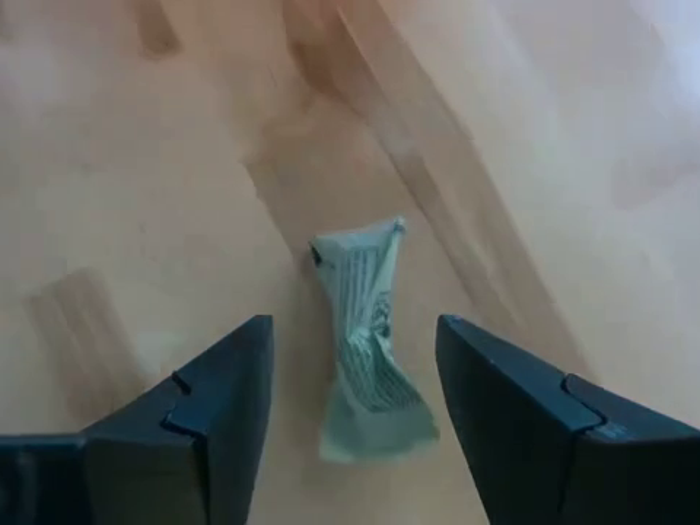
The scene depth at pixel (677,152) is 143 millimeters.
Judging by eye, pixel (632,394) is 127 millimeters from the camera.
In camera coordinates, pixel (449,258) has a depth of 126 millimeters.
Pixel (148,225) lies at roughly 115 millimeters from the camera.
The real-world distance between pixel (358,273) and pixel (527,142) is approximately 67 millimeters.
